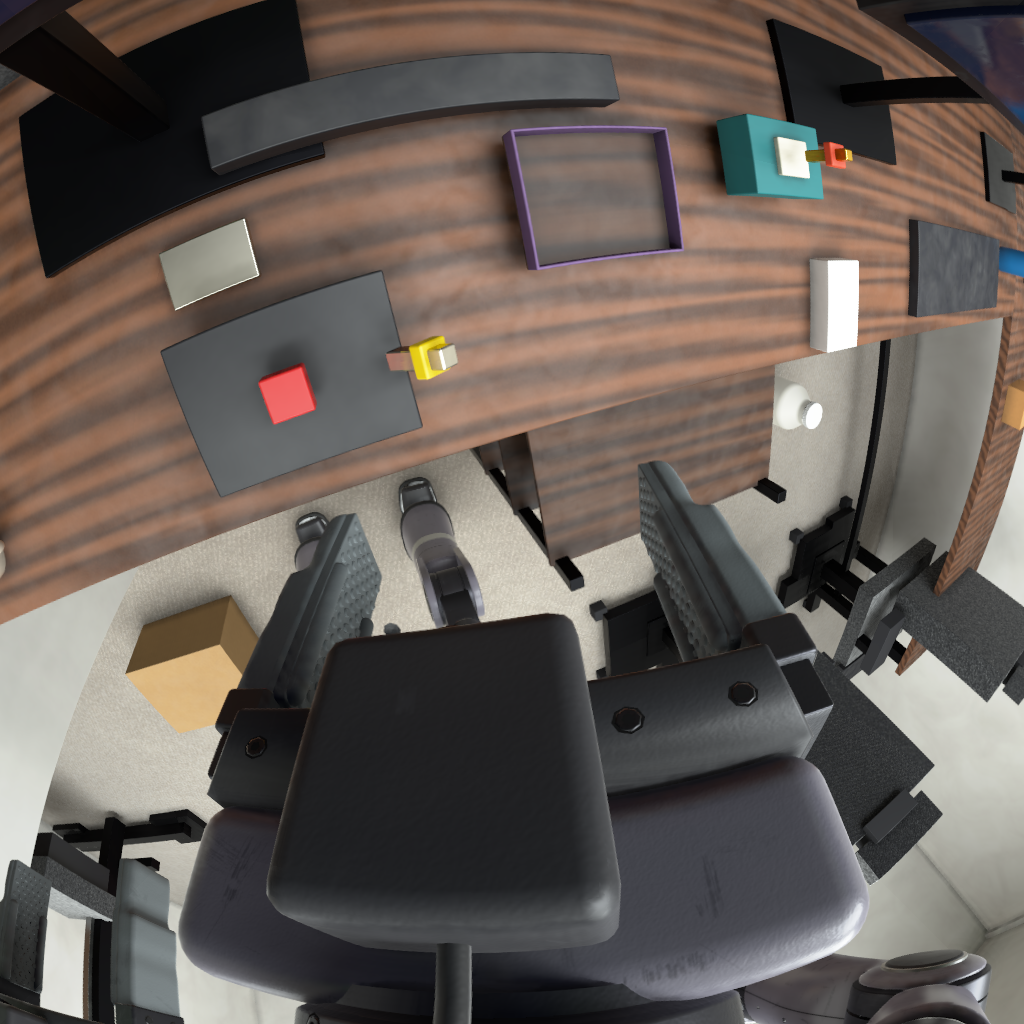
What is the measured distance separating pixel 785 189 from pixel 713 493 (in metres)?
0.553

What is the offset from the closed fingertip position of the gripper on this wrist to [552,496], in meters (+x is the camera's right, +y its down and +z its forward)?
(0.064, -0.027, 0.562)

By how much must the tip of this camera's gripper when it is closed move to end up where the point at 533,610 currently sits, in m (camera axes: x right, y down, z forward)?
(0.077, 0.334, 1.485)

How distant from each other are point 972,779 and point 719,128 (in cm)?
369.9

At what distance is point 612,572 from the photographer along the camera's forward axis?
1684 mm

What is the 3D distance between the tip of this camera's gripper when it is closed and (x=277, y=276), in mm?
347

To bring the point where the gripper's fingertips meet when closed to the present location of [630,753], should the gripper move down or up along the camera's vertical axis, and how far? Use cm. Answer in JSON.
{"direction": "down", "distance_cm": 2.9}

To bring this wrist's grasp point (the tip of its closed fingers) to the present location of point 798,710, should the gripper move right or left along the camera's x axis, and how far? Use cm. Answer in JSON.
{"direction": "right", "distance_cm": 4.5}

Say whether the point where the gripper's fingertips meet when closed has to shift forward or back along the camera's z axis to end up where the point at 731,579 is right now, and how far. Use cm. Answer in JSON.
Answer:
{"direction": "back", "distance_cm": 6.2}

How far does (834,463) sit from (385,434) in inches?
86.13

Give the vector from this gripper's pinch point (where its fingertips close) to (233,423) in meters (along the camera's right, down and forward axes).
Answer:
(-0.210, -0.072, 0.167)

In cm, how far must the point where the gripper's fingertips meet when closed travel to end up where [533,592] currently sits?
147.2

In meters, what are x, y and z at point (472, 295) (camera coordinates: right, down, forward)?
(-0.037, -0.200, 0.418)

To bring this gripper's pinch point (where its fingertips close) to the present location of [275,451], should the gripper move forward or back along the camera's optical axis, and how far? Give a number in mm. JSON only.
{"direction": "forward", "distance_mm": 189}

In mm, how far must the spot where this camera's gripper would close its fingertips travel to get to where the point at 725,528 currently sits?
73

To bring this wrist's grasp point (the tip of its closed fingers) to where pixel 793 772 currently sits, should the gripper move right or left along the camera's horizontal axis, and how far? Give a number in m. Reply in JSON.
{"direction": "right", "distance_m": 0.040}

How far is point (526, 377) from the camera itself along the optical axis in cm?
47.3

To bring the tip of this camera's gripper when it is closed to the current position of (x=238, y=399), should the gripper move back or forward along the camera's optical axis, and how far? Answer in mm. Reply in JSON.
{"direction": "forward", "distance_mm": 161}

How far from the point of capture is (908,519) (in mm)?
2149

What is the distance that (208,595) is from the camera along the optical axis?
4.003 ft
